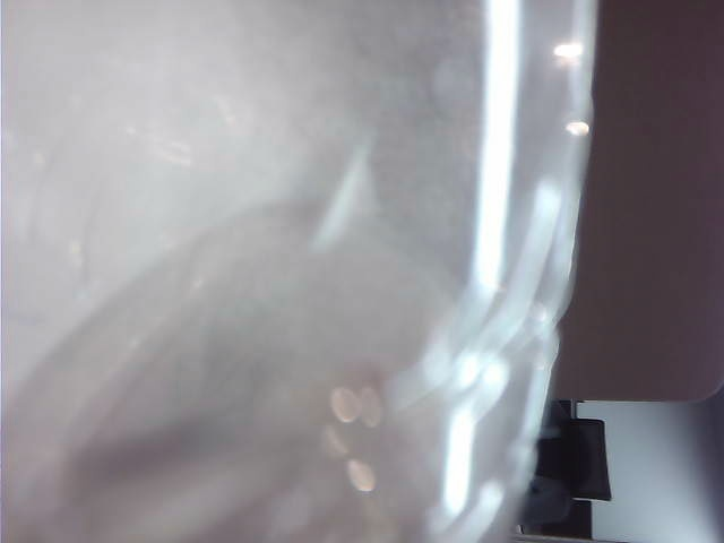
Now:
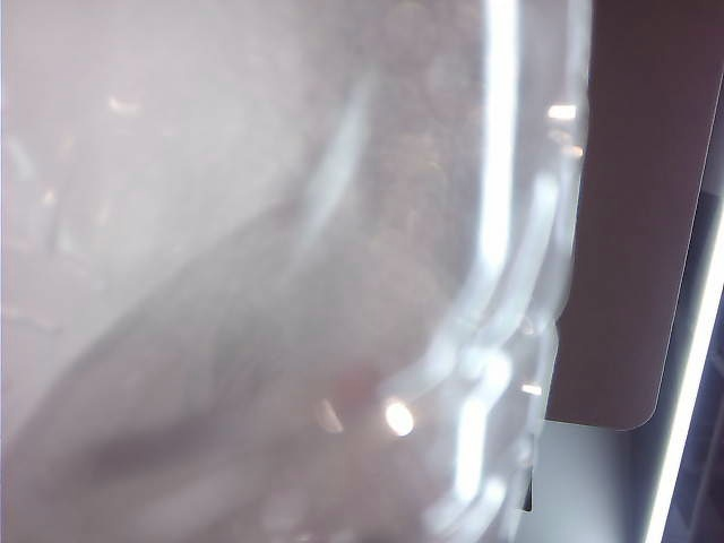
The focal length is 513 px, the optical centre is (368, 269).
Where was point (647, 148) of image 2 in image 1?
[674, 98]
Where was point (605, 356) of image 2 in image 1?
[663, 326]
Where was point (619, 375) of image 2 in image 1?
[680, 344]
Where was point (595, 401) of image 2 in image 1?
[659, 375]
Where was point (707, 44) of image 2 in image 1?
out of view
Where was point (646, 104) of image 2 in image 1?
[665, 52]
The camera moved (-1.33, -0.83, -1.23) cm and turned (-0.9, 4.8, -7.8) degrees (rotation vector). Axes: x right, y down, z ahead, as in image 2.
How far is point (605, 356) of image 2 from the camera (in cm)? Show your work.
Same point in image 1: (663, 326)
Lens distortion: small
With the camera's turn undone = (663, 326) rotated by (0.9, -4.8, 7.8) degrees = (599, 351)
Disparity in x = 599 − 605 = -6 px, too small to triangulate
Depth ≈ 53.3 cm
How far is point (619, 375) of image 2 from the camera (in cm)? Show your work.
Same point in image 1: (680, 344)
Lens distortion: small
With the camera's turn undone = (680, 344) rotated by (0.9, -4.8, 7.8) degrees = (612, 369)
Disparity in x = 612 − 619 = -7 px, too small to triangulate
Depth ≈ 54.0 cm
